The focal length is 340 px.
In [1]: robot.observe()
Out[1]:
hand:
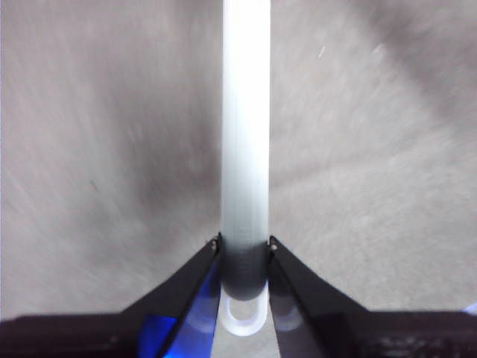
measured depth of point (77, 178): 33.0 centimeters
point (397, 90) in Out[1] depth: 41.7 centimeters
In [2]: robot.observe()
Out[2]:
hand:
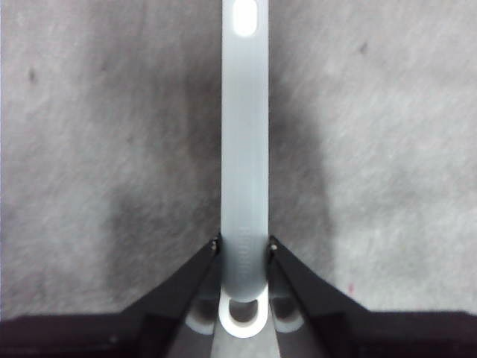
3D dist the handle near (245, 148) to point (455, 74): 12.9 centimeters
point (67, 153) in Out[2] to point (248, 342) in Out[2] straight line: 10.6 centimeters
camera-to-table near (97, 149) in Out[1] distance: 34.3 centimeters
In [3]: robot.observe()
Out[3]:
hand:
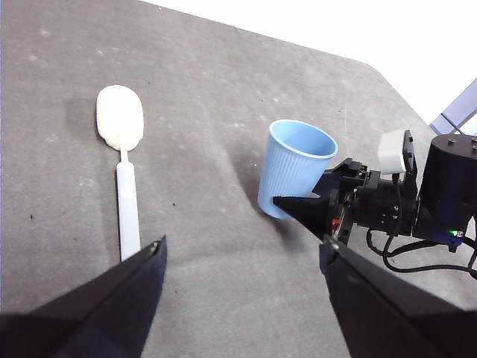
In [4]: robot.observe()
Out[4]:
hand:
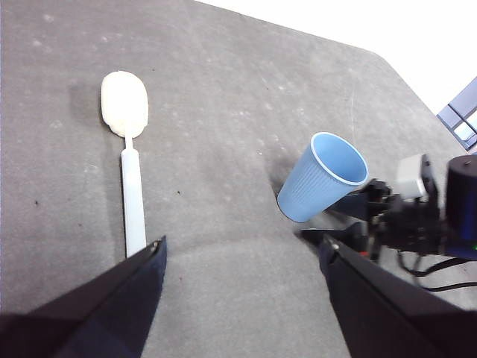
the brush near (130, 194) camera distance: 35.6 centimeters
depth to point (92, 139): 40.4 centimeters
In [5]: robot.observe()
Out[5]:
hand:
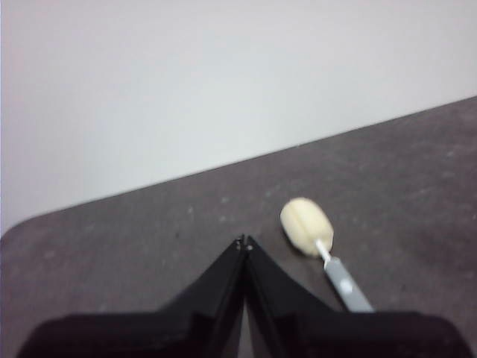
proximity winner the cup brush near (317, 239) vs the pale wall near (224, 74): The cup brush
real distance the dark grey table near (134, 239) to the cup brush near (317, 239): 30.4 centimeters
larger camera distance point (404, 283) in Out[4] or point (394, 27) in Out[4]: Point (394, 27) in Out[4]
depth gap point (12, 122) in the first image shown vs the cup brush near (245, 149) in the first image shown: 23.0 centimeters
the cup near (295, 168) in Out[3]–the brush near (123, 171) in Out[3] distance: 19.3 centimeters
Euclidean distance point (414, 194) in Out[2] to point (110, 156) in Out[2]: 13.6 centimeters
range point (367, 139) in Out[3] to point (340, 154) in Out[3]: 13.6 centimeters
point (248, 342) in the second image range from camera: 13.5 centimeters
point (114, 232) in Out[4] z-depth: 34.3 centimeters
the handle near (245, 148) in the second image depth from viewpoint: 11.6 centimeters
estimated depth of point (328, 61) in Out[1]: 42.2 centimeters
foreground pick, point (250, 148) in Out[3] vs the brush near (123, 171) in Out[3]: The brush near (123, 171) in Out[3]
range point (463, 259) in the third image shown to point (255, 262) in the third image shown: 43.5 centimeters
